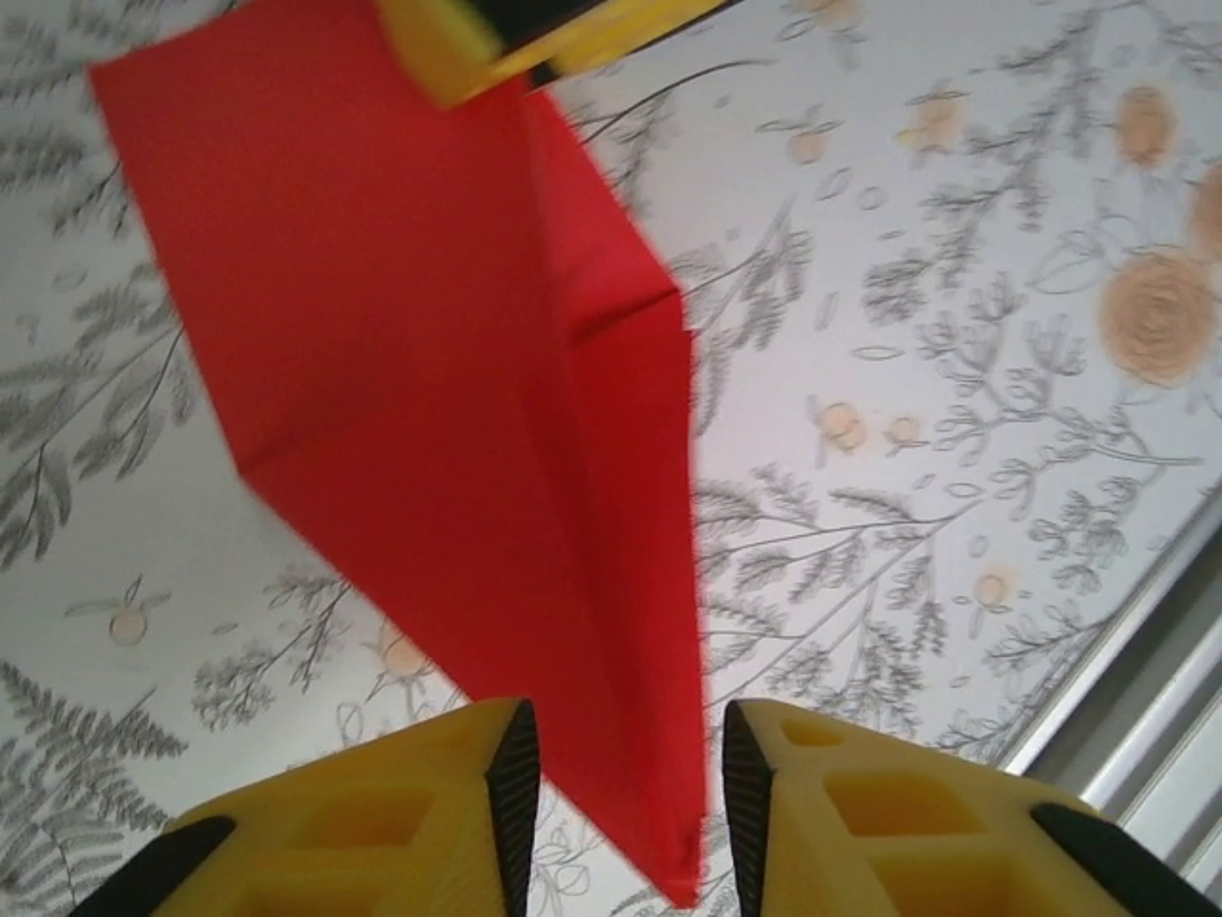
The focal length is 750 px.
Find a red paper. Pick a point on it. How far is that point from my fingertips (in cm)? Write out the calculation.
Where the fingertips would meet: at (631, 732), depth ~ 9.4 cm
Red paper: at (434, 325), depth ~ 17.9 cm
Ahead = object depth - fingertip depth = 17.9 - 9.4 = 8.5 cm
Right of the fingertips ~ -4.6 cm
Down from the fingertips ~ -6.7 cm
Straight-line distance = sqrt(ahead**2 + right**2 + down**2) = sqrt(8.5**2 + (-4.6)**2 + (-6.7)**2) = 11.8 cm
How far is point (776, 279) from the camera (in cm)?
19.9
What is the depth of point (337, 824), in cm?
6.9
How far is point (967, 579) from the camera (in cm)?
21.4
